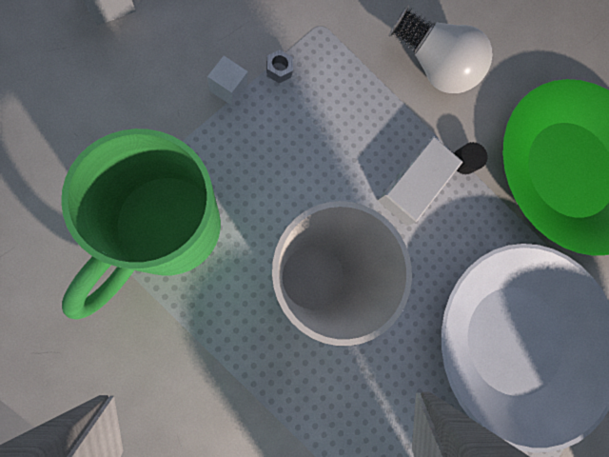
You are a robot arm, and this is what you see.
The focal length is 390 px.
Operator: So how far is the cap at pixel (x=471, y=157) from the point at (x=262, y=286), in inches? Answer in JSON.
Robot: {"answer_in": 7.4}
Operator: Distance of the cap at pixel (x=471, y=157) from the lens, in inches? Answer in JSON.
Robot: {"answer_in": 11.9}
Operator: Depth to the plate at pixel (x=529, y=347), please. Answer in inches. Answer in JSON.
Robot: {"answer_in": 11.7}
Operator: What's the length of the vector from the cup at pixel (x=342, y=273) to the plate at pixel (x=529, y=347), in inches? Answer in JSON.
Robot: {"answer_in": 6.2}
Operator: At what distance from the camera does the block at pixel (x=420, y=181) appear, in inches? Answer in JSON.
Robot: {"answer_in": 11.4}
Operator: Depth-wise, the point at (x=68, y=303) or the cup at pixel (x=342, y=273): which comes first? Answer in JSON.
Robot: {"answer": "point at (x=68, y=303)"}
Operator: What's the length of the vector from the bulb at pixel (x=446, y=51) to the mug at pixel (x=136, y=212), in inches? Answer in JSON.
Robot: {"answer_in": 9.9}
